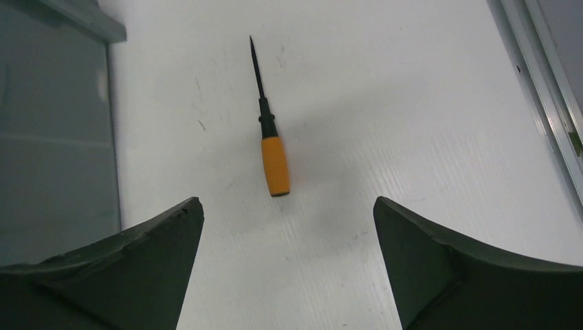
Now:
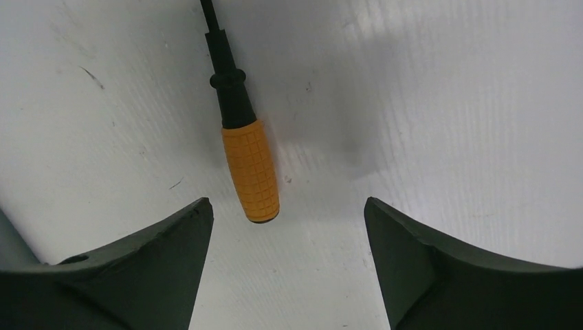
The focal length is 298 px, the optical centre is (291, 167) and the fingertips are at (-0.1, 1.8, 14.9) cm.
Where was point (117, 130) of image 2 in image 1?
[205, 153]
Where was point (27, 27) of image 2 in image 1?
[180, 104]
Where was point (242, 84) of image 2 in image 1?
[272, 120]
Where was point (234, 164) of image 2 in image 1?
[264, 160]
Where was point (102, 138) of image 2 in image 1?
[196, 157]
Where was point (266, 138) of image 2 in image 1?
[282, 148]
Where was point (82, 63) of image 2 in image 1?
[199, 118]
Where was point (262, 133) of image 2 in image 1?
[280, 144]
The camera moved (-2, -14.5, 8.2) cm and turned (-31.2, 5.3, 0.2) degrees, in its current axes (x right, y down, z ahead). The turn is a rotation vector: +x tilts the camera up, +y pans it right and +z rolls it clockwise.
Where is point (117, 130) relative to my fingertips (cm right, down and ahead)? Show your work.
Same point in image 1: (205, 153)
Lens distortion: small
With the camera's turn undone = (205, 153) rotated by (31.2, -5.3, -0.2) degrees = (152, -37)
Parallax in y = -37 − 130 = -167 px
Pixels from centre = -37 − 167 = -204 px
Depth = (focal length × move down − pixels from centre × move ahead) / parallax = (298 × (-14.5) − (-204) × 8.2) / (-167) = (-4321 − (-1672.8)) / (-167) = -2648.2 / (-167) = 15.9 cm
Right of the camera = (x − centre x) × depth / focal length = (117 − 291) × 15.9 / 298 = -9.3 cm
Down from the camera = (y − centre y) × depth / focal length = (130 − 167) × 15.9 / 298 = -2.0 cm
Offset = (right, down, depth) − fingertips = (-9.3, -2.0, 15.9) − (-0.1, 1.8, 14.9) = (-9.2, -3.8, 1.0) cm
Between the fingers? no
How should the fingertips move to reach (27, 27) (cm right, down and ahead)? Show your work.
Same point in image 1: (180, 104)
Lens distortion: small
With the camera's turn undone = (180, 104) rotated by (31.2, -5.3, -0.2) degrees = (100, -122)
Parallax in y = -122 − 27 = -149 px
Pixels from centre = -122 − 167 = -289 px
Depth = (focal length × move down − pixels from centre × move ahead) / parallax = (298 × (-14.5) − (-289) × 8.2) / (-149) = (-4321 − (-2369.8)) / (-149) = -1951.2 / (-149) = 13.1 cm
Right of the camera = (x − centre x) × depth / focal length = (27 − 291) × 13.1 / 298 = -11.6 cm
Down from the camera = (y − centre y) × depth / focal length = (27 − 167) × 13.1 / 298 = -6.2 cm
Offset = (right, down, depth) − fingertips = (-11.6, -6.2, 13.1) − (-0.1, 1.8, 14.9) = (-11.5, -8.0, -1.8) cm
Between the fingers? no
